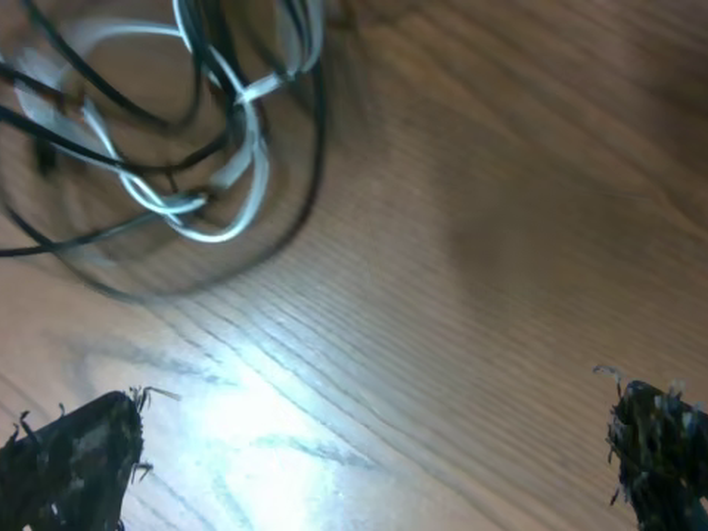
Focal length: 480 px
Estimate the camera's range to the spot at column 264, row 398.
25.6 centimetres
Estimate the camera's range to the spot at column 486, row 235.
24.2 centimetres
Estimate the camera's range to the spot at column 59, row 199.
27.3 centimetres
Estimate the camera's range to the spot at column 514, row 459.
23.9 centimetres
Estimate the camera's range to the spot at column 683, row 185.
23.0 centimetres
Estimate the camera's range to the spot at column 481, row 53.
24.4 centimetres
